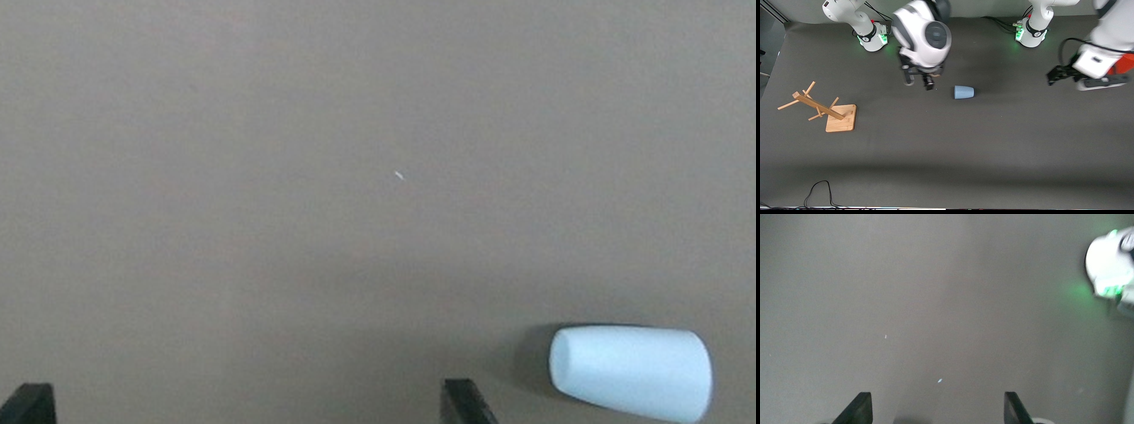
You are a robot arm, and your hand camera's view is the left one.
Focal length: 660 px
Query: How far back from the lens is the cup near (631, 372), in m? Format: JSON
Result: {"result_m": 0.526}
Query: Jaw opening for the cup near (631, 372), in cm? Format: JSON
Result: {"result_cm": 7.2}
